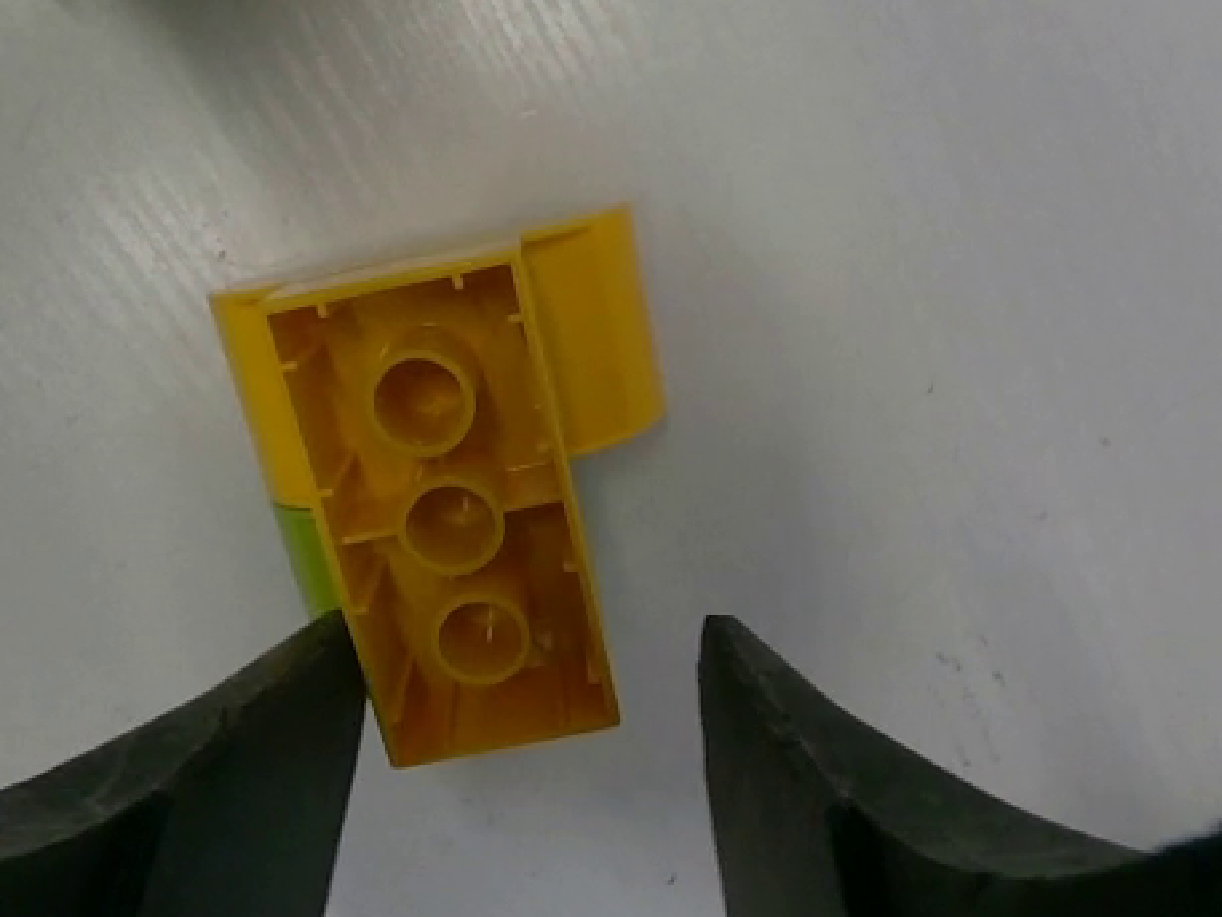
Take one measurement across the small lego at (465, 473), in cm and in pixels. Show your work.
Real size ≈ 6.6 cm
Edges: (420, 259), (522, 740)
Size in pixels = sqrt((522 - 420)^2 + (740 - 259)^2) = 492 px
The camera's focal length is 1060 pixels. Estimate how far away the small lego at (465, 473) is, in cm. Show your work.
Depth = focal length * real size / size in pixels = 1060 * 6.6 / 492 = 14.2 cm
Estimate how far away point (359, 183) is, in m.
0.15
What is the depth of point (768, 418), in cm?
16.5
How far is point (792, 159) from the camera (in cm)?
15.2
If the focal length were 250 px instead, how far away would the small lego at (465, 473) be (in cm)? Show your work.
Depth = focal length * real size / size in pixels = 250 * 6.6 / 492 = 3.4 cm
